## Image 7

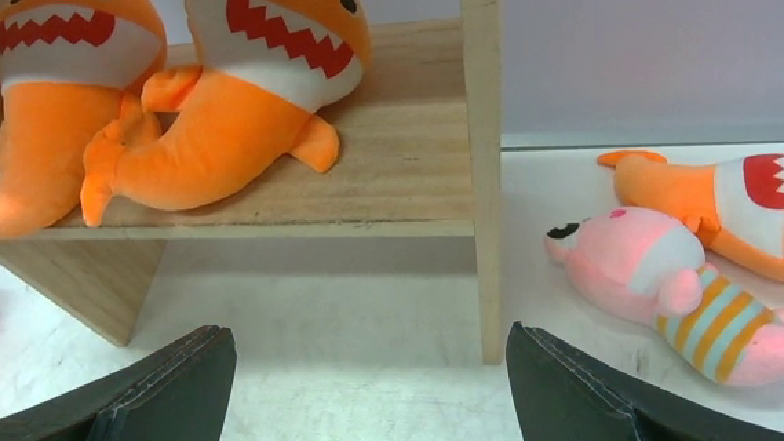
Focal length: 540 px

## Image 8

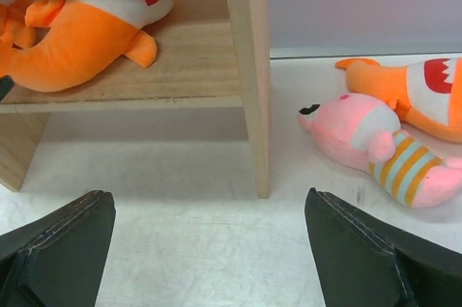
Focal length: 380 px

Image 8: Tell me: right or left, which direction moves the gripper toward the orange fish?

right

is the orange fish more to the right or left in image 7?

left

